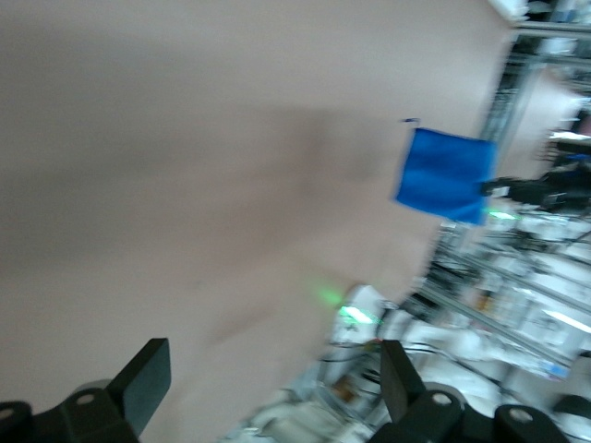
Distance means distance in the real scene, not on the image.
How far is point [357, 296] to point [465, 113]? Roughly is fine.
That's roughly 0.80 m.

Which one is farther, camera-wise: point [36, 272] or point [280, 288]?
It would be point [280, 288].

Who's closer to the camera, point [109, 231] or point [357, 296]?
Point [109, 231] is closer to the camera.

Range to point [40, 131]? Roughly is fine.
About 0.38 m.

